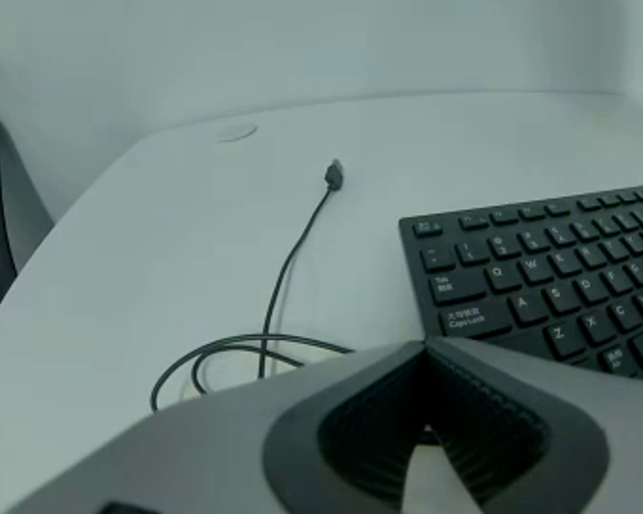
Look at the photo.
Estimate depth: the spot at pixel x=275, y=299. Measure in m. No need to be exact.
0.18m
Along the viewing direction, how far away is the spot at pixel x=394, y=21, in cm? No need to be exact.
32cm
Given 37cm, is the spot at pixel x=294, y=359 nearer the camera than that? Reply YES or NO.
YES
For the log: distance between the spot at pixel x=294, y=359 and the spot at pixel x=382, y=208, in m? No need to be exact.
0.12m
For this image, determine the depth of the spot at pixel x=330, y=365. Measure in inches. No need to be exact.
4in
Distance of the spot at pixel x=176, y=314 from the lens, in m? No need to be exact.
0.19m
